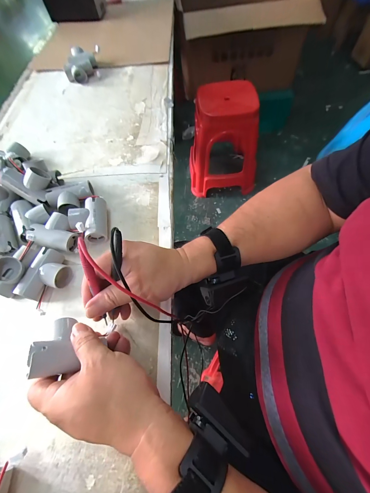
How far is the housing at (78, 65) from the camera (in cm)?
62.3
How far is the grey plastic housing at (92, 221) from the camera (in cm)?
37.0
